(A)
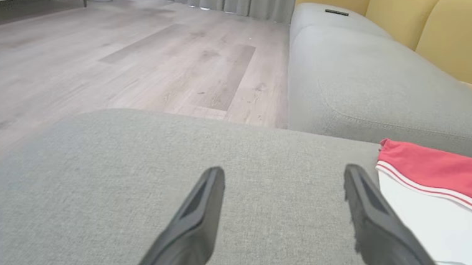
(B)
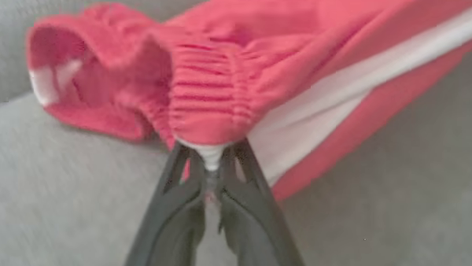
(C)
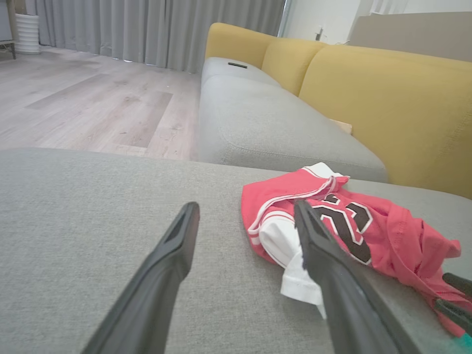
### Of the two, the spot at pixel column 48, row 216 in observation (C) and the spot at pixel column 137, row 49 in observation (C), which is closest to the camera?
the spot at pixel column 48, row 216 in observation (C)

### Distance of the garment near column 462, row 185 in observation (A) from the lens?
30.6 centimeters

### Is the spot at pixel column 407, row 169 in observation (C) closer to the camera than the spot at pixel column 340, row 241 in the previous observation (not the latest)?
no

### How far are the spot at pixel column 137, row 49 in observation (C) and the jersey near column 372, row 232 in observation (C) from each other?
377.3 centimeters

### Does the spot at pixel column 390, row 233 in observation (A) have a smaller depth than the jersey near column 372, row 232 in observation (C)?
yes

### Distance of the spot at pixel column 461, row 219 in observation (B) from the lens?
16.1 centimeters

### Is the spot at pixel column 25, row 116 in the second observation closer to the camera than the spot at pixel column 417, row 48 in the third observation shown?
yes

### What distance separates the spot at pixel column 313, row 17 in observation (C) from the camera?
230.0 centimeters

